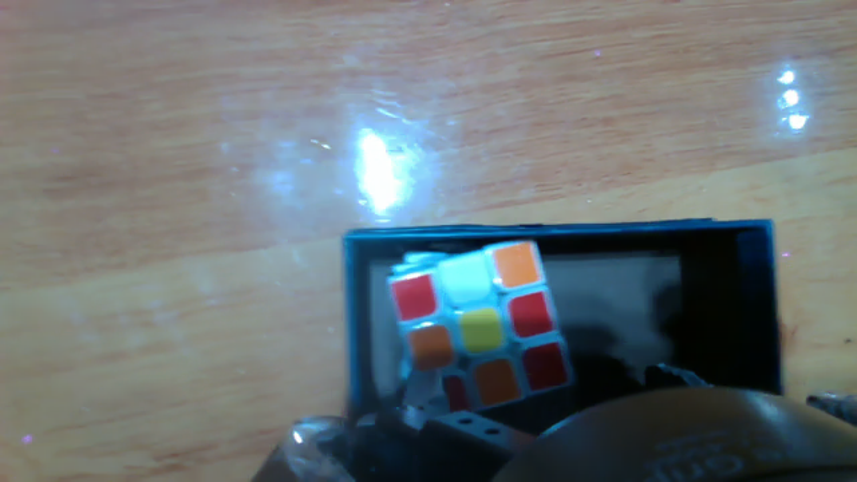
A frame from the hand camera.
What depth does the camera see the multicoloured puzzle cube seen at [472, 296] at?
217 millimetres
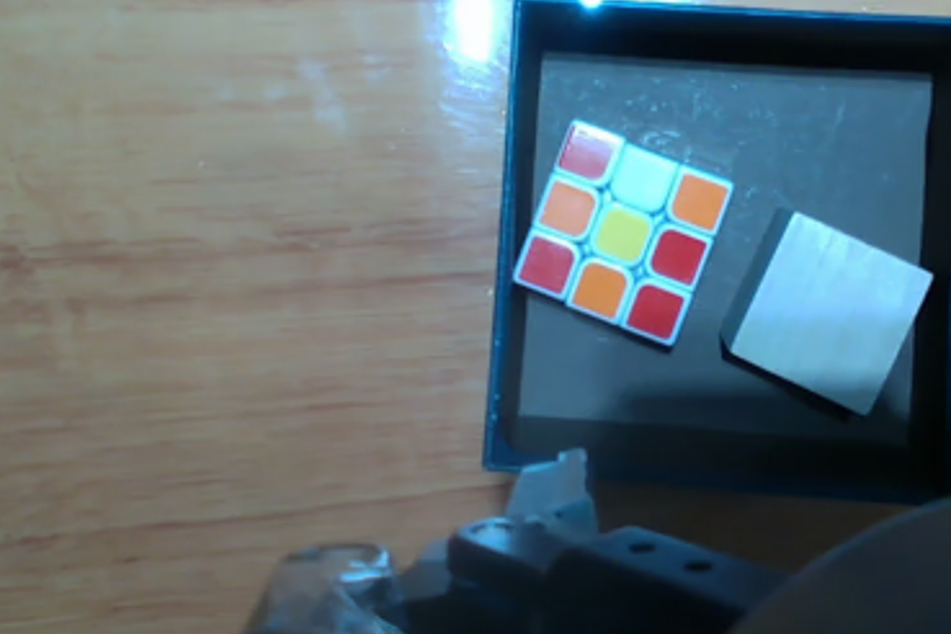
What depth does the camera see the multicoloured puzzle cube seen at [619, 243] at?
363 millimetres
